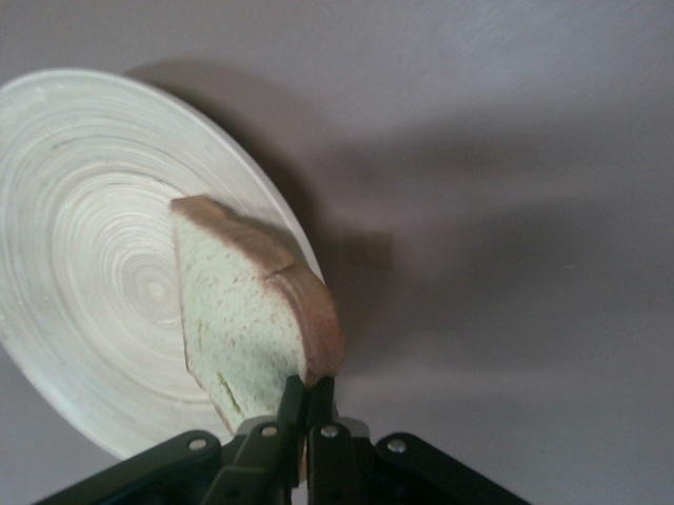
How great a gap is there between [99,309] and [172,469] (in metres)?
0.269

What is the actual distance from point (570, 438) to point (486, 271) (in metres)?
0.120

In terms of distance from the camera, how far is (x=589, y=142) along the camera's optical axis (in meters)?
0.187

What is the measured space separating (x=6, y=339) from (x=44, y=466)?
252 mm

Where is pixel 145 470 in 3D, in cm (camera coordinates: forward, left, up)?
(9.9, 4.8, -5.3)

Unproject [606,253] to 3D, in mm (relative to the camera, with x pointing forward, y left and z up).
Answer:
(202, -133, 1)

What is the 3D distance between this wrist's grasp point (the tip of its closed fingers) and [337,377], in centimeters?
12.5

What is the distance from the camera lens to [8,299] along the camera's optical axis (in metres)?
0.325

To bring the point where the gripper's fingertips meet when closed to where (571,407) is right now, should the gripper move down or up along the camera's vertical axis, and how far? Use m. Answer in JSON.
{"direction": "down", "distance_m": 0.031}

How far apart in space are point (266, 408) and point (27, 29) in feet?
0.953

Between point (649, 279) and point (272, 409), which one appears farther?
point (649, 279)

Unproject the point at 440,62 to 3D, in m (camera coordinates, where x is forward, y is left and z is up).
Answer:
(0.195, -0.049, 0.092)

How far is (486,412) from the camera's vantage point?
0.257 m

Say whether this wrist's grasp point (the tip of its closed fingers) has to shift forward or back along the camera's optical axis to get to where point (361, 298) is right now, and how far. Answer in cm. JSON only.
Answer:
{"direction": "forward", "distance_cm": 9.3}

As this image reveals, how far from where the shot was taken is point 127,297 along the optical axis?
12.24 inches

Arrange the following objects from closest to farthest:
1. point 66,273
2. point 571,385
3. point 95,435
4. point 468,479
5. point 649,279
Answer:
point 468,479 → point 649,279 → point 571,385 → point 66,273 → point 95,435

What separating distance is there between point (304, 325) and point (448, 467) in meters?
0.067

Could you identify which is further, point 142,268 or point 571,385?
point 142,268

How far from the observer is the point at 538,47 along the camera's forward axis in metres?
0.180

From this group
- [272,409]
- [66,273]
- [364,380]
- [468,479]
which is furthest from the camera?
[66,273]

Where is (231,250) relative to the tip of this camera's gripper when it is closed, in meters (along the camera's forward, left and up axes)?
(0.013, 0.036, 0.061)

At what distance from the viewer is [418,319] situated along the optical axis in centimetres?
24.9

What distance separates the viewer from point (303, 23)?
20.9 cm

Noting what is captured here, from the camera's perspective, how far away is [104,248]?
0.974 feet

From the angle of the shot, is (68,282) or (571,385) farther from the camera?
(68,282)

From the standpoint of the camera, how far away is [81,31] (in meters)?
0.253

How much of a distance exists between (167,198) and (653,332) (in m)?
0.285
